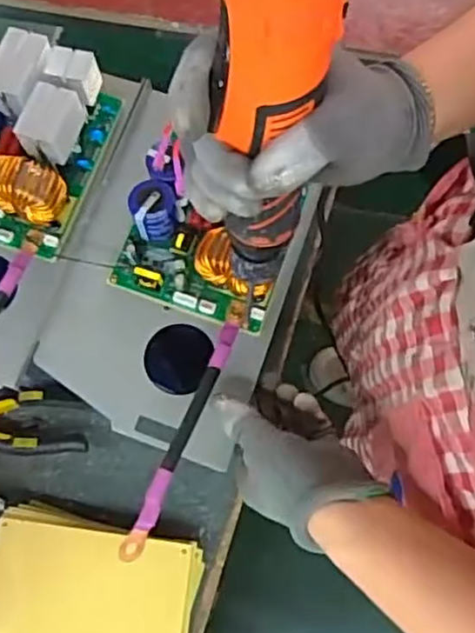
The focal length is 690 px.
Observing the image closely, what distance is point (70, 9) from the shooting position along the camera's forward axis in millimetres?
625

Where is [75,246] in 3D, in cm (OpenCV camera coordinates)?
(-12.8, -5.6, 53.6)

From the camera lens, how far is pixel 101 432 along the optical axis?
0.598 meters

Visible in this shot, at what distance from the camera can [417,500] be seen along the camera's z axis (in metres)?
0.448

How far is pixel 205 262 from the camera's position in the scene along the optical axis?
48.5 cm

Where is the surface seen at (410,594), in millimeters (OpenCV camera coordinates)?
(90, 145, 383)

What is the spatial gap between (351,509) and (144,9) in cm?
47.0

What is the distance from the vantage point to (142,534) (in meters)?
0.451

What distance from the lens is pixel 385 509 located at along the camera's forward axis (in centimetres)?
41.3

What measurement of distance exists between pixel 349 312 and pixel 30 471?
320mm

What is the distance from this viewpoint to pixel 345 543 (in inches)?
16.02

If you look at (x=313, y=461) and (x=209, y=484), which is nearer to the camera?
(x=313, y=461)

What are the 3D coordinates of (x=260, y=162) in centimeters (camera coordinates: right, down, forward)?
(1.0, -6.7, 29.3)

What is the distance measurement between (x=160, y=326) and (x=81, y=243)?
0.092m

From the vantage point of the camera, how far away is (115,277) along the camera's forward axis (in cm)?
52.7

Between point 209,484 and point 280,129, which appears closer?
point 280,129

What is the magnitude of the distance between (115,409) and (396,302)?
21.8cm

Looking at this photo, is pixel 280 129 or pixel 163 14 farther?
pixel 163 14

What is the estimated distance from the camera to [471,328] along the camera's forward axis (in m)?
0.340

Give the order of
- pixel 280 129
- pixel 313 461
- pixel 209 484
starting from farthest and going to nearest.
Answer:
1. pixel 209 484
2. pixel 313 461
3. pixel 280 129

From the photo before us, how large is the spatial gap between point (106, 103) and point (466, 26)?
1.017 ft

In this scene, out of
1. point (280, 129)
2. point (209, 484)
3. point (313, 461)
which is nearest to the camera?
point (280, 129)

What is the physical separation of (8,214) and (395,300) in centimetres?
29.7
